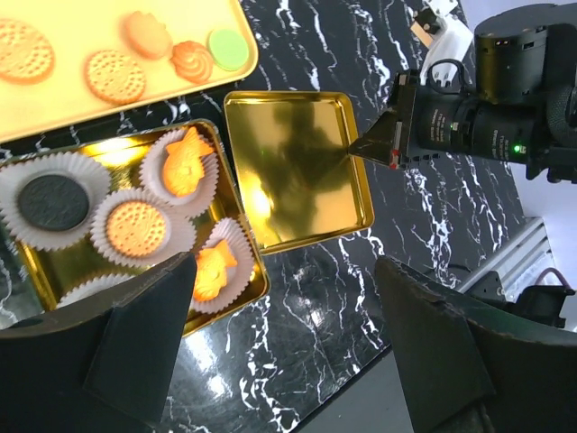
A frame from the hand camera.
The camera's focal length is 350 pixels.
Q1. If the camera had to face the orange cookie at pixel (27, 53) squarely, which way would it rotate, left or right?
A1. left

Q2. Is a small rightward camera yaw a good way to centre the orange cookie at pixel (27, 53)?
A2. no

